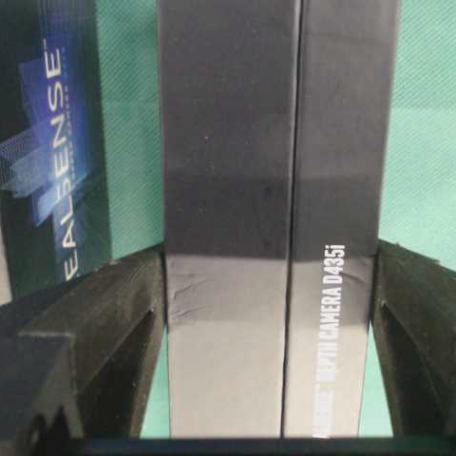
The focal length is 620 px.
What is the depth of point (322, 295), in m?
0.15
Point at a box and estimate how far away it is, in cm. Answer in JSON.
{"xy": [229, 52], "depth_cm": 13.1}
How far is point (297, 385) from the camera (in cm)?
15.2
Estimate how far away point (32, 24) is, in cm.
16.7
